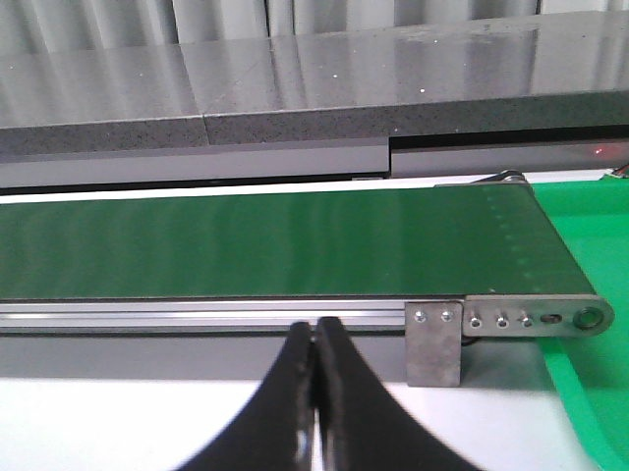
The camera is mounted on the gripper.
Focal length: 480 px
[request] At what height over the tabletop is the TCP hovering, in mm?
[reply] 168 mm
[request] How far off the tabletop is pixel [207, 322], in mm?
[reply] 52 mm
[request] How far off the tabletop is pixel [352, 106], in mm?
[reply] 92 mm
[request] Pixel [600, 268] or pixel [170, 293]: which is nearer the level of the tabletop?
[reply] pixel [600, 268]
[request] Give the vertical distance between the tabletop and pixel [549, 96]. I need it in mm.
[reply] 88 mm
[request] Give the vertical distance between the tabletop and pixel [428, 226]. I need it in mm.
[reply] 67 mm
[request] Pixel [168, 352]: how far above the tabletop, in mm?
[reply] 0 mm
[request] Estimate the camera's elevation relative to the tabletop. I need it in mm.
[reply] 254 mm
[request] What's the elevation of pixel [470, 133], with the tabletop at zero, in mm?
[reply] 47 mm
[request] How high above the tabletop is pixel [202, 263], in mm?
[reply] 69 mm
